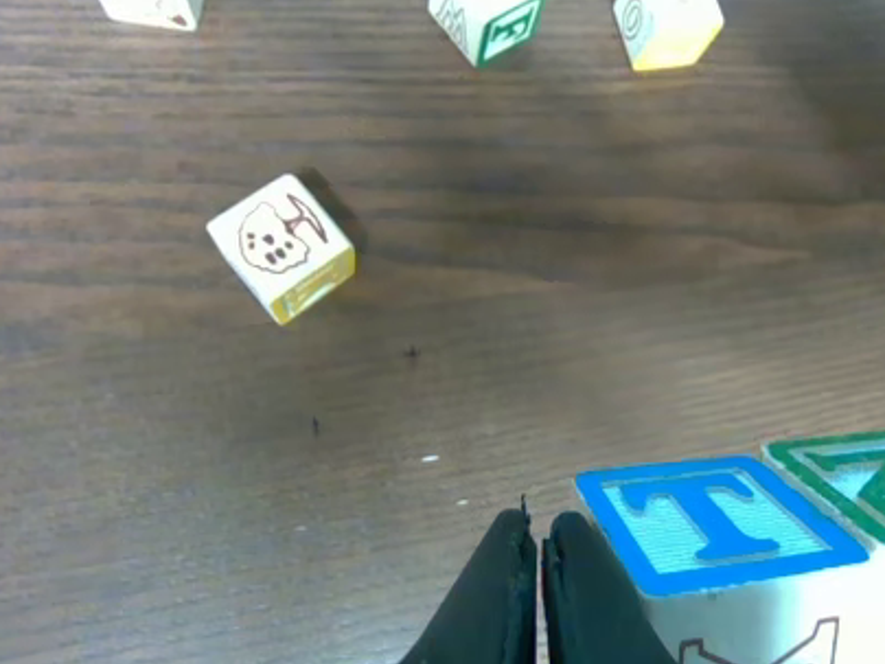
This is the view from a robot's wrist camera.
1. Is the whitish block located at (285, 248) thinner than 6cm across? Write 1 for yes and 0 for no.
1
2. Moving the whitish block located at (285, 248) toward the yellowish-white printed cube located at (669, 18): is that a move to the left or to the right in this view?
right
3. In the image, should the yellowish-white printed cube located at (669, 18) move up or down to reach the whitish block located at (285, 248)?
down
